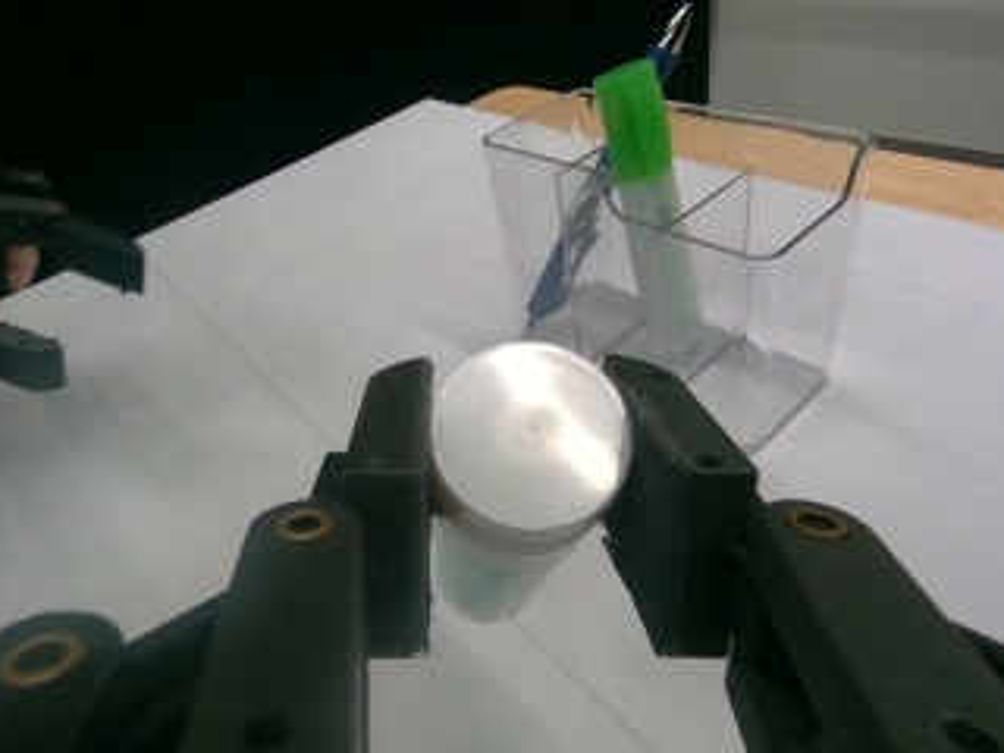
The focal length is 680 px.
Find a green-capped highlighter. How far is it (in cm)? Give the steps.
Location: (632, 98)
Endpoints: (624, 67), (682, 359)
Size in pixels = sqrt((682 - 624)^2 + (359 - 67)^2) = 298 px
Real size ≈ 10.5 cm
Distance = focal length * real size / size in pixels = 680 * 10.5 / 298 = 24.0 cm
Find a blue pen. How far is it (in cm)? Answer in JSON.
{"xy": [575, 243], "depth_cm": 26.0}
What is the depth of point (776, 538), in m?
0.069
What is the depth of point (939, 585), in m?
0.203
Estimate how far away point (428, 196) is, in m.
0.478
